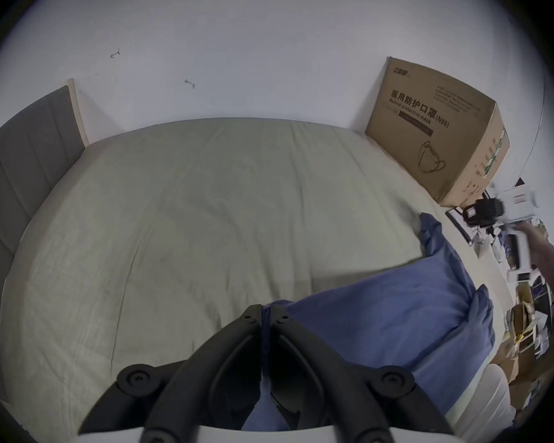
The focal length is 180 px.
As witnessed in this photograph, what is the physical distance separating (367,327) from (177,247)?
293 mm

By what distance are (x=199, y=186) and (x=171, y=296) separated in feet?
0.775

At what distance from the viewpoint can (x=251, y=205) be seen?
1.104 ft

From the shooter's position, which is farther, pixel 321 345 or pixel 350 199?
pixel 350 199

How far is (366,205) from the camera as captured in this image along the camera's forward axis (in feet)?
1.320

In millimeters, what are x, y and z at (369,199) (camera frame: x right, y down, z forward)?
(235, -57, 422)

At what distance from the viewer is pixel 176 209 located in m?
0.303

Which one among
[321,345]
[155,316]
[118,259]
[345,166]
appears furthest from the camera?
[345,166]

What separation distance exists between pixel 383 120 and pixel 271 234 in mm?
921

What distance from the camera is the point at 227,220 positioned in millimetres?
304

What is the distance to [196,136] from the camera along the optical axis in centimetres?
52.9

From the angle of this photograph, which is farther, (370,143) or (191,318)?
(370,143)

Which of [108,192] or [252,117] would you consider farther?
[252,117]

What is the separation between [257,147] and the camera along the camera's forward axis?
20.02 inches

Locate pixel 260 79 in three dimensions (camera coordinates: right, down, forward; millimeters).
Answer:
(-62, -610, 621)

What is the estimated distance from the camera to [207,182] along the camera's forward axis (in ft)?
1.205

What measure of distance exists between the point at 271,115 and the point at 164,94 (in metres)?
0.498

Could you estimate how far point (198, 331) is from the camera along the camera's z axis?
180mm

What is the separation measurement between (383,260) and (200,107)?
2.813 feet

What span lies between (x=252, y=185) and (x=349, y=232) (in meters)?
0.221

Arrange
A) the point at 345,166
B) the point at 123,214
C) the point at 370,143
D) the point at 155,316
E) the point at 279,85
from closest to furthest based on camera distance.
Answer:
the point at 155,316, the point at 123,214, the point at 345,166, the point at 279,85, the point at 370,143

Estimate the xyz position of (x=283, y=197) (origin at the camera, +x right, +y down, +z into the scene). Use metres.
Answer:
(0.014, -0.050, 0.368)

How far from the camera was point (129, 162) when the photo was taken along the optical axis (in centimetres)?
40.0
